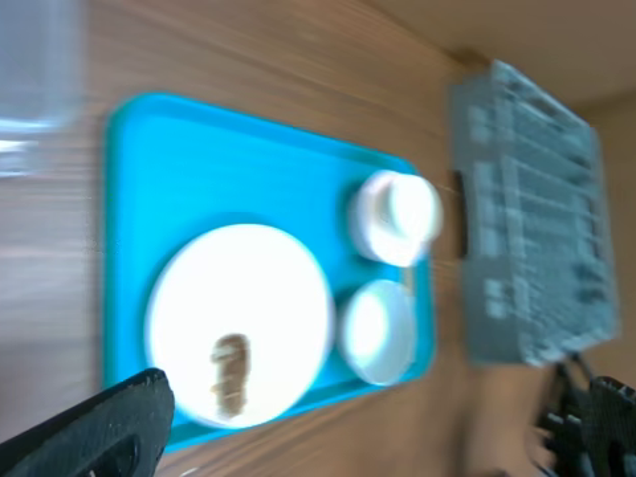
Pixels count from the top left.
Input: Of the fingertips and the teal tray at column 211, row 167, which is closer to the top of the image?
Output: the teal tray at column 211, row 167
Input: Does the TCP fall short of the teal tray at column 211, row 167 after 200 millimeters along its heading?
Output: yes
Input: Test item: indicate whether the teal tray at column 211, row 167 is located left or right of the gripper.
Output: left
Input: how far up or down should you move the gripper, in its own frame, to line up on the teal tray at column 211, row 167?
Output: down 48 millimeters
